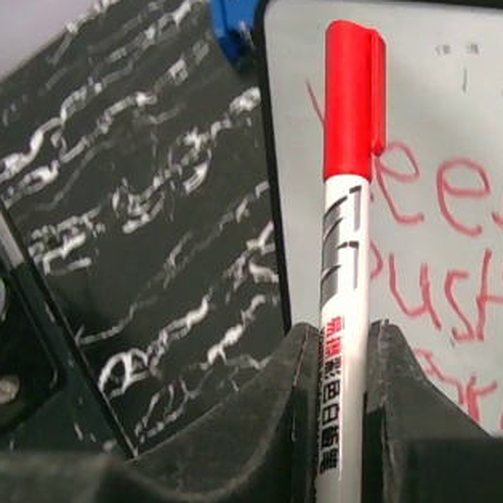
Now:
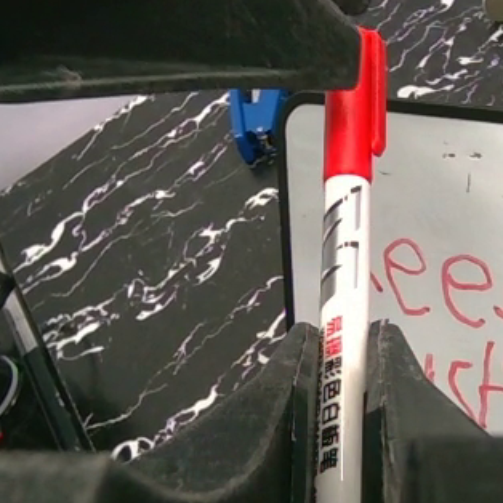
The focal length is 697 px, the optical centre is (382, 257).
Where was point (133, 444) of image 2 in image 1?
[127, 357]
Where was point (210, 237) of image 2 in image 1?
[195, 144]
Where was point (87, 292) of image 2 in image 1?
[70, 203]
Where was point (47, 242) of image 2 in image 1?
[26, 152]
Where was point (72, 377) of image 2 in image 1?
[62, 289]
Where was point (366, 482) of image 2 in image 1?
moved
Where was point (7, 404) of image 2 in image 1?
out of view
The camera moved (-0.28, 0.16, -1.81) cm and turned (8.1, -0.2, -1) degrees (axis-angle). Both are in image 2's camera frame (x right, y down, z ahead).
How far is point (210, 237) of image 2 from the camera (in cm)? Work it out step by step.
Match in image 1: (195, 144)
Lens distortion: small
With the camera's turn undone = (195, 144) rotated by (-8.1, 0.2, 1) degrees = (201, 240)
Parallax in x = 201 - 210 = -9 px, too small to triangulate
Depth ~ 56.0 cm
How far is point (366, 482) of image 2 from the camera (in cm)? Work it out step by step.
Match in image 1: it moved, so can't triangulate
Depth ~ 11.9 cm
